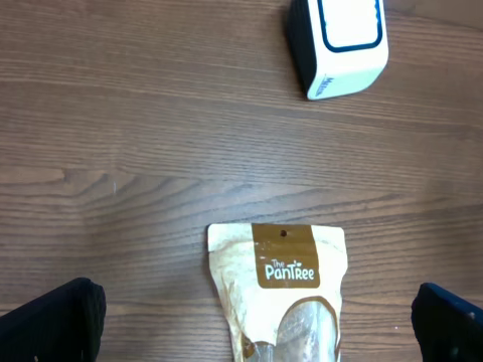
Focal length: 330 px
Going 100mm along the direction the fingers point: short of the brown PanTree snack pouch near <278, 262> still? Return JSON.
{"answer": true}
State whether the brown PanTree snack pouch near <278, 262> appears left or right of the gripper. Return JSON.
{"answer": "right"}
